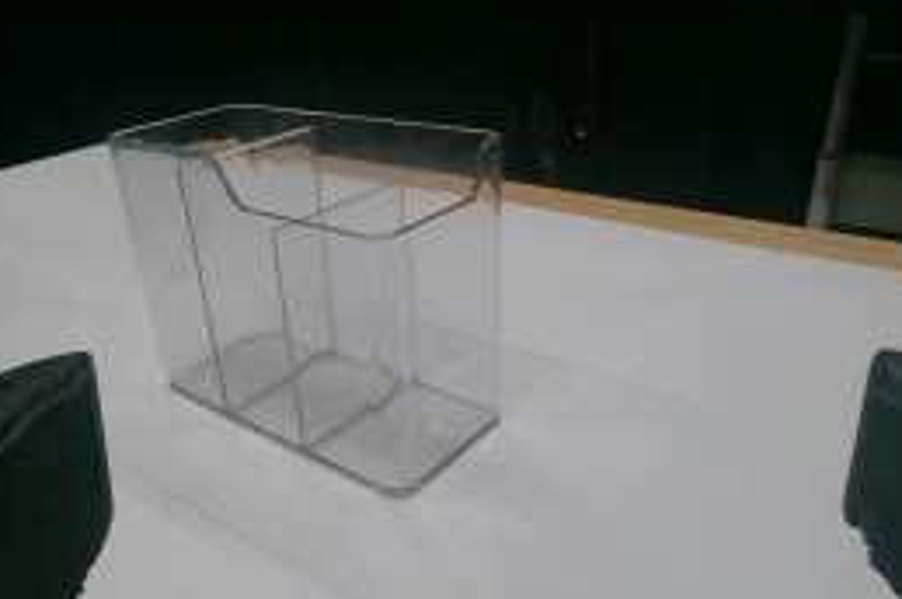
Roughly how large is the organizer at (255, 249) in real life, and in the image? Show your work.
Real size ≈ 12.3 cm
Edge pixels: (304, 113), (304, 454)
Apparent size = 454 - 113 = 341 px
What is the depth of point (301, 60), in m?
1.505
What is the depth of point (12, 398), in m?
0.070
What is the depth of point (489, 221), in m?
0.229
